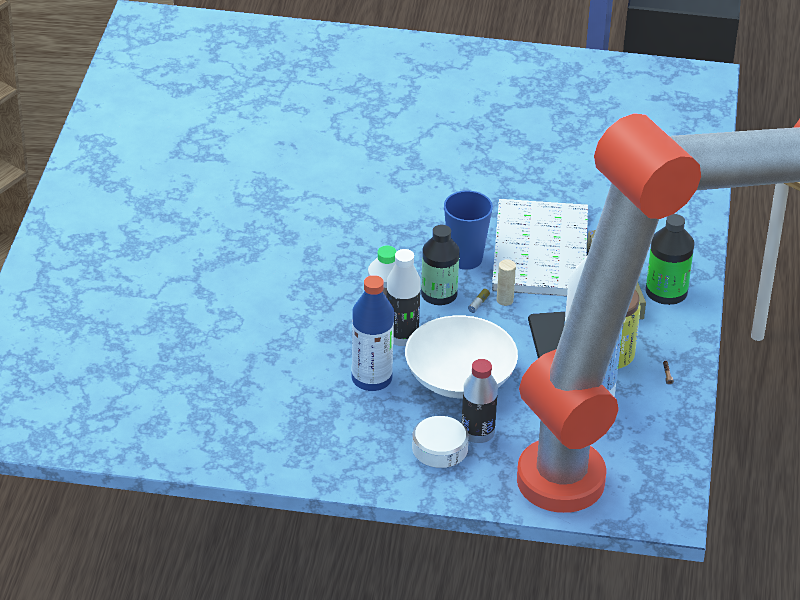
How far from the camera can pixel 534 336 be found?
12.236 feet

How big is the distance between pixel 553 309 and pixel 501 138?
461 mm

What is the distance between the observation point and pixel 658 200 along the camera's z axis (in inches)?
123.23

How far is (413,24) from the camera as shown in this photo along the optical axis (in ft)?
19.21

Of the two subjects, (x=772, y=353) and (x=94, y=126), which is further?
(x=772, y=353)

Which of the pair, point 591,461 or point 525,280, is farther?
point 525,280

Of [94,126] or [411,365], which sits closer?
[411,365]

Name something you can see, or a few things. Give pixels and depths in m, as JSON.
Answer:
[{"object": "bottle", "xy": [440, 267], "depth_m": 3.740}, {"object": "cup", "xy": [468, 225], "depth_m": 3.786}]

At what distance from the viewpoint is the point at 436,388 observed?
11.745ft

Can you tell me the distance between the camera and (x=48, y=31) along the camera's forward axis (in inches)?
187.46

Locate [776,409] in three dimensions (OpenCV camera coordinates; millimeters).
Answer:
(780, 227, 4831)

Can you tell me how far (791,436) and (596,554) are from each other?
21.14 inches

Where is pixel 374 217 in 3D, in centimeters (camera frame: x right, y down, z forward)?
(-4.3, -14.0, 396.0)

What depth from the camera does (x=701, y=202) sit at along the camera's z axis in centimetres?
400.9

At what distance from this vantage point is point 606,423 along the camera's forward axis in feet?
11.06

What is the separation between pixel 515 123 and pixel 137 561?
1126 mm

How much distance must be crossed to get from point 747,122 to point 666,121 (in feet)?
4.73

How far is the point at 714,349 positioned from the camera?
372.7 cm
